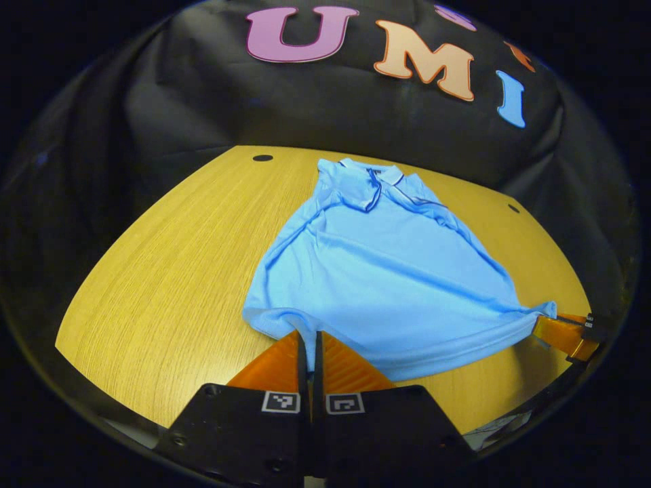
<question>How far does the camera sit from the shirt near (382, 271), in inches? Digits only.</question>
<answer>9.7</answer>
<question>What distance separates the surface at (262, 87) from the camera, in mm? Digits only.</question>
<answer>441</answer>
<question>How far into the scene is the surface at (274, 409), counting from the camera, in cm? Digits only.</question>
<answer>5.7</answer>
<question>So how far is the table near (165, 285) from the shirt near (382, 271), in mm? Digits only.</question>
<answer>257</answer>
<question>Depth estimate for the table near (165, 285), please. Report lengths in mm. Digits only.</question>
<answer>198</answer>
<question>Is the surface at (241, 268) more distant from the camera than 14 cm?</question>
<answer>yes</answer>
